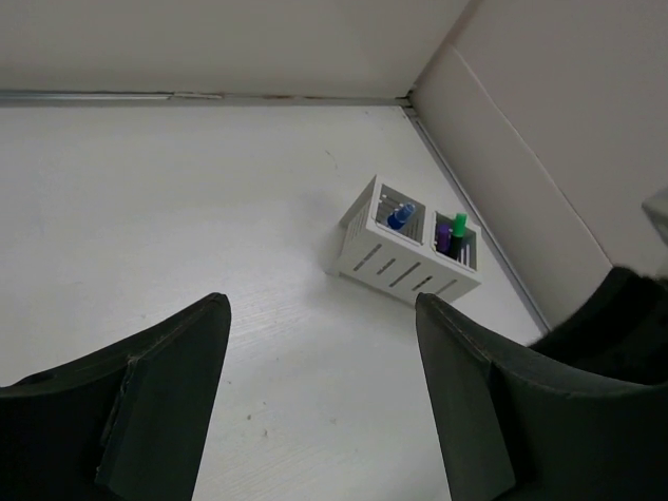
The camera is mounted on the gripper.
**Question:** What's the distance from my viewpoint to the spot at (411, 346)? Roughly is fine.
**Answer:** Its depth is about 0.63 m.

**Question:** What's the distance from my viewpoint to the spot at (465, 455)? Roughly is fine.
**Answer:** Its depth is about 0.09 m.

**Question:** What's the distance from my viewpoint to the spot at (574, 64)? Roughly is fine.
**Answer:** Its depth is about 0.70 m.

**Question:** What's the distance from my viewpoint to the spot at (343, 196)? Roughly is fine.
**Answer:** Its depth is about 0.72 m.

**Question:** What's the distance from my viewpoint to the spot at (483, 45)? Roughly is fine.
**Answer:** Its depth is about 0.82 m.

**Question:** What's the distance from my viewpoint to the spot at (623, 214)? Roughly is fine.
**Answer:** Its depth is about 0.69 m.

